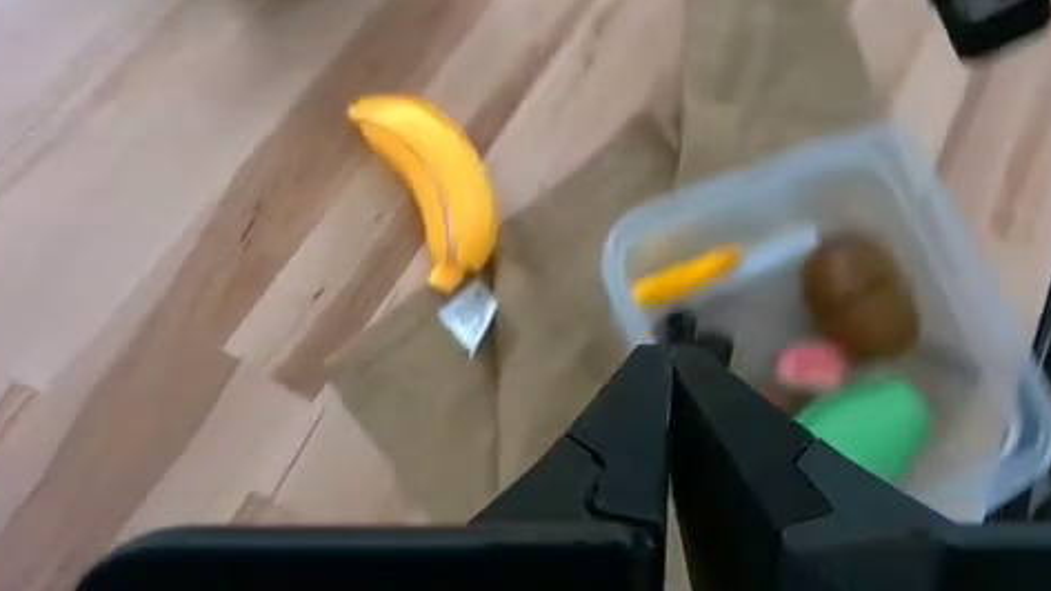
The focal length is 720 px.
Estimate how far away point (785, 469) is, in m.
0.067
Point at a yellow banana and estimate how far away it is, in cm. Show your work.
Location: (414, 136)
Edge pixels: (395, 95), (479, 270)
Size in the image = √((479 - 395)² + (270 - 95)²) = 194 px
True size ≈ 8.9 cm
Distance from the camera = focal length × true size / size in the image = 720 × 8.9 / 194 = 33.0 cm
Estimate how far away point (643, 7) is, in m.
0.411
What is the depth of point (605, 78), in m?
0.390
